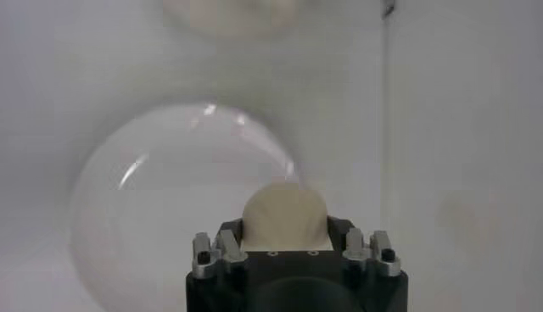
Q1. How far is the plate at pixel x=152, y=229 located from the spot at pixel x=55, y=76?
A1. 22.5 centimeters.

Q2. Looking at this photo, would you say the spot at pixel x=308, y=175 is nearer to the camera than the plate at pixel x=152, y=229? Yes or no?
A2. No.

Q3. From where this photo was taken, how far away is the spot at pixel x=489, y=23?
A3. 35.6 centimeters.

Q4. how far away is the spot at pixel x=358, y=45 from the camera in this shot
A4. 49.3 centimeters.

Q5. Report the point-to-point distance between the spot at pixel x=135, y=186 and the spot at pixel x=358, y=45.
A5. 42.8 centimeters.

